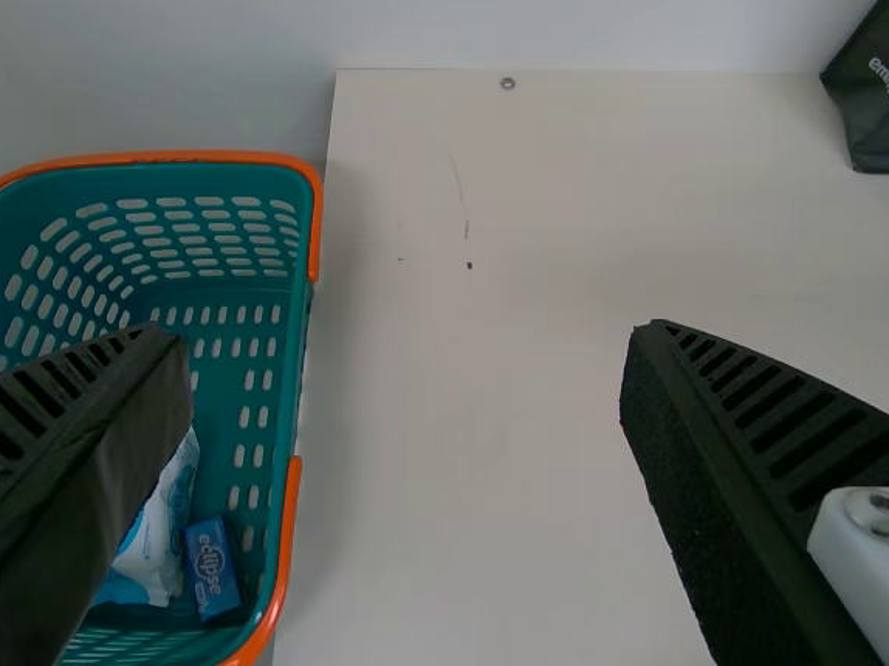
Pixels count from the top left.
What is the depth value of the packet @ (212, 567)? about 0.504 m
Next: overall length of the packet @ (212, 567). about 0.077 m
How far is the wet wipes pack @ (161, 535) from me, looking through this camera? about 0.493 m
